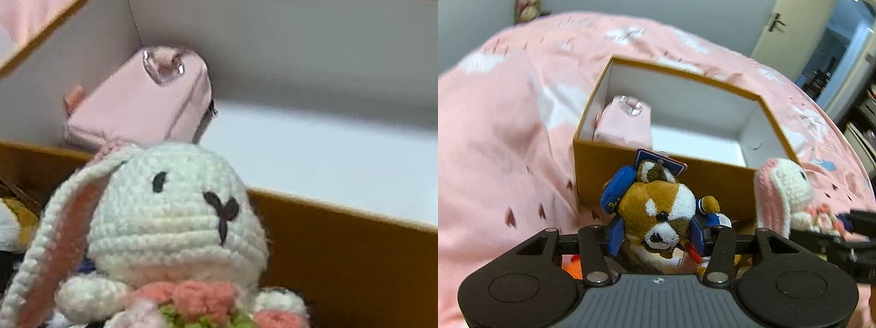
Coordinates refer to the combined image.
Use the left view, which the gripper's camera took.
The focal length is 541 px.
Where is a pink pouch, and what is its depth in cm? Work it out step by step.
Position in the image: (141, 107)
Edge pixels: (82, 101), (211, 92)
Size in the image = sqrt((211 - 82)^2 + (101 - 92)^2) = 129 px
Real size: about 10.2 cm
Depth = focal length * real size / size in the image = 541 * 10.2 / 129 = 42.8 cm
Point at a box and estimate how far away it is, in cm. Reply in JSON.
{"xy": [363, 261], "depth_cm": 20.5}
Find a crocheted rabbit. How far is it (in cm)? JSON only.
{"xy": [185, 222], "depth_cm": 14.1}
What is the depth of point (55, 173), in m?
0.264
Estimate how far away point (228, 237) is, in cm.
14.1
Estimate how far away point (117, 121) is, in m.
0.388
